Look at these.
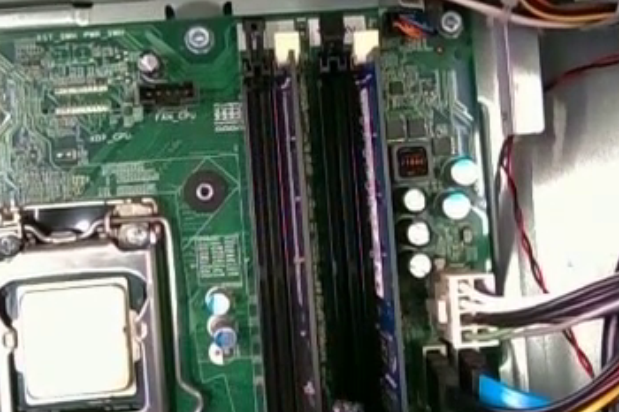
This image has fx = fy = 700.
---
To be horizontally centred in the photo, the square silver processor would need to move right.
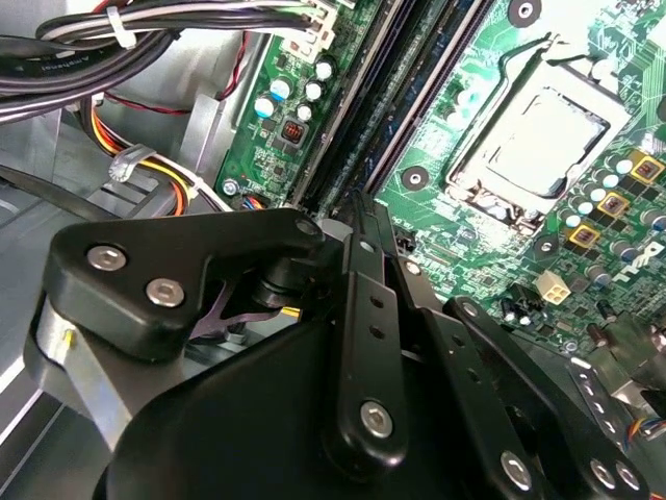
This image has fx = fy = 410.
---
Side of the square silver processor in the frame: right.
